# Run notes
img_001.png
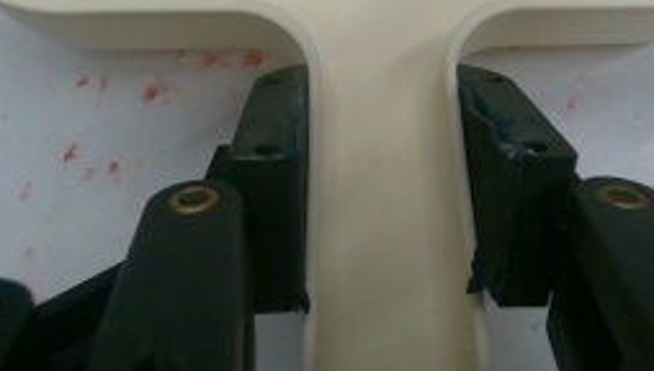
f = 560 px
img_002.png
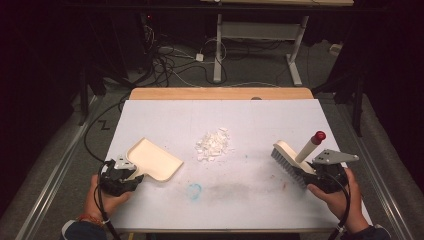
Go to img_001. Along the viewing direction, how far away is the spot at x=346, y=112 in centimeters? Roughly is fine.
11 cm

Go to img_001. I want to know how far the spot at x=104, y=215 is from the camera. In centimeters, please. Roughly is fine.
12 cm

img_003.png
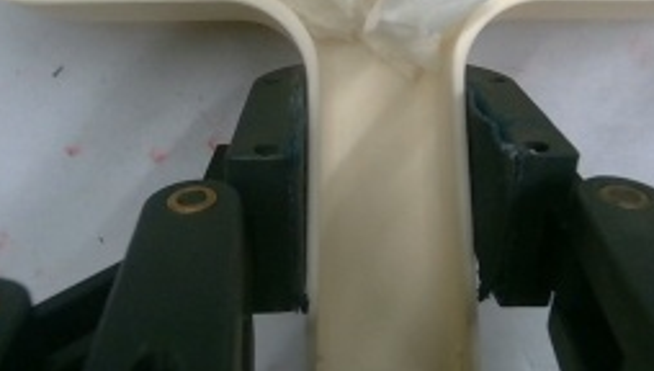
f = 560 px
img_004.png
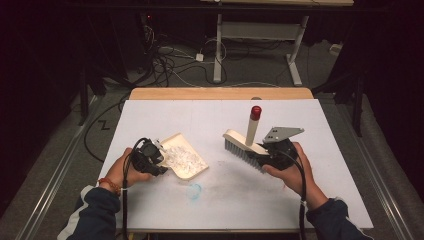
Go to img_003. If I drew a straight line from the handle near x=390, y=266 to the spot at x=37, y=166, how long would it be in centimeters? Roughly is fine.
7 cm

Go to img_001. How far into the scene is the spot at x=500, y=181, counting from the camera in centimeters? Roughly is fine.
7 cm

